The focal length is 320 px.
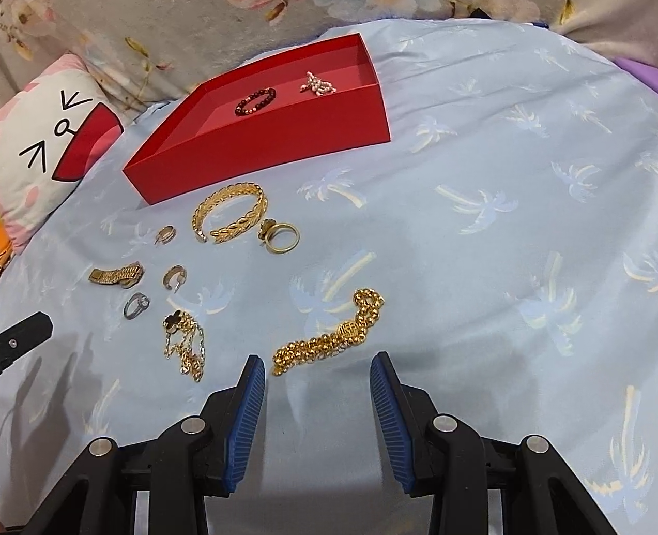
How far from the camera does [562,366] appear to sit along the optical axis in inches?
3.91

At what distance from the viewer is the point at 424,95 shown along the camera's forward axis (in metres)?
0.274

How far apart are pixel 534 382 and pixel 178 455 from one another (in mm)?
123

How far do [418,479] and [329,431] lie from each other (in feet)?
0.190

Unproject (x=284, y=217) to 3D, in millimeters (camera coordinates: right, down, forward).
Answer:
(-29, -33, 206)

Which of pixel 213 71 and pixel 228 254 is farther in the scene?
pixel 213 71

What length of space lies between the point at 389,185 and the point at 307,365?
124mm

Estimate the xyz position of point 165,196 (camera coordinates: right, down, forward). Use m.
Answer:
(-0.157, -0.070, 0.277)

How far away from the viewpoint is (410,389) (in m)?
0.093

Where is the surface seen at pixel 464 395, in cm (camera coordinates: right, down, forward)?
(5.2, 4.8, 10.7)

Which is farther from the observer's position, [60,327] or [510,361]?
[60,327]

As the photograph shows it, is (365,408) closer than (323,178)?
Yes

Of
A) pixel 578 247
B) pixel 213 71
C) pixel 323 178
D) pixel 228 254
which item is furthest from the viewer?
pixel 213 71

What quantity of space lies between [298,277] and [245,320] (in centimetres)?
3.6

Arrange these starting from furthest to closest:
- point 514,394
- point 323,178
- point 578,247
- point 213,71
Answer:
point 213,71
point 323,178
point 578,247
point 514,394

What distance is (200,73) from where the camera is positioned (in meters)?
0.529

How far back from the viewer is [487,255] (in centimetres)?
14.4

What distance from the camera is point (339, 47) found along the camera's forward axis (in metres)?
0.361

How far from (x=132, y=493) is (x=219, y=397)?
0.140 feet

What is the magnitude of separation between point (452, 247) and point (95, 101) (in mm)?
717

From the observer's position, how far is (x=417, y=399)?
3.47 inches

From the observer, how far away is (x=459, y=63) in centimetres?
29.8

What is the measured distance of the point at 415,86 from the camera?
0.289m
